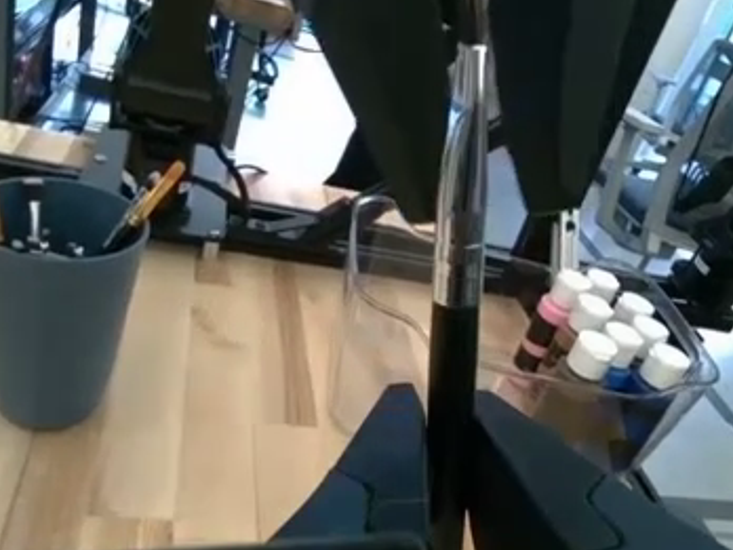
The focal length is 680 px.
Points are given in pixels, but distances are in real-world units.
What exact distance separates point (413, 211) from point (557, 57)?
28 mm

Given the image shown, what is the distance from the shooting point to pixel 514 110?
9.8cm

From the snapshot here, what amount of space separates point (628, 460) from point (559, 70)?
1.458 feet

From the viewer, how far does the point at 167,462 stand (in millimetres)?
391

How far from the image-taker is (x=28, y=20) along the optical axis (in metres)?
1.934

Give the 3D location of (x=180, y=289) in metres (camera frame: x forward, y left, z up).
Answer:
(0.543, 0.145, -0.012)

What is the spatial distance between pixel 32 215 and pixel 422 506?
0.358 meters

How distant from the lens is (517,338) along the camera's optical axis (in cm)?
61.6

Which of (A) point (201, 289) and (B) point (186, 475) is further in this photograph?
(A) point (201, 289)

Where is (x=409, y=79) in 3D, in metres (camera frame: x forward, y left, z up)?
(0.088, -0.006, 0.025)

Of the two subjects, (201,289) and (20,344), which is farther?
(201,289)

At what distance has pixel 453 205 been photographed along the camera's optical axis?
90 millimetres

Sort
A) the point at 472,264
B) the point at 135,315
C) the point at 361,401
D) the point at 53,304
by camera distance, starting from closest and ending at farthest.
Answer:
the point at 472,264
the point at 53,304
the point at 361,401
the point at 135,315

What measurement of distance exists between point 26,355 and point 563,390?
0.310 m

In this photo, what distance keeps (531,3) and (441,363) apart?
51mm

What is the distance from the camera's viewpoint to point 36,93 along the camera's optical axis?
90.26 inches

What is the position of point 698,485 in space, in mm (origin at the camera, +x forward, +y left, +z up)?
(1902, -964, -611)

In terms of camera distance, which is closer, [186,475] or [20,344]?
[20,344]

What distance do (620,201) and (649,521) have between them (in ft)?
7.540

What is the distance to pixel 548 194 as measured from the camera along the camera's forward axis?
95 millimetres

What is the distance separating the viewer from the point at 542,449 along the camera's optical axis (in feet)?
0.261

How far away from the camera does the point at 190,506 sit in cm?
36.9

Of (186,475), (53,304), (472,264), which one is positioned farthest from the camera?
(186,475)
